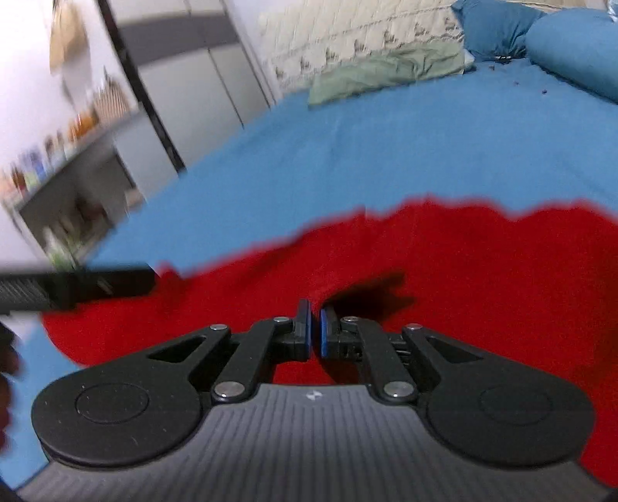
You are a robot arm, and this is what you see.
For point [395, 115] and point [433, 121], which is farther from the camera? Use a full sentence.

For point [395, 115] versus point [433, 121], the deeper object is point [395, 115].

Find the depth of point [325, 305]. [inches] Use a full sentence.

The image puts point [325, 305] at a depth of 5.2 inches.

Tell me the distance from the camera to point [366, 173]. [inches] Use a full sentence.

The camera is separated from point [366, 173] by 15.0 inches.

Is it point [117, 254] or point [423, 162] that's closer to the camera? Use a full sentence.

When point [117, 254] and point [423, 162] are compared by distance to the camera, the closer is point [423, 162].

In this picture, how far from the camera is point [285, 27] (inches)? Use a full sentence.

The distance from the camera to point [285, 27] is 46.3 inches.

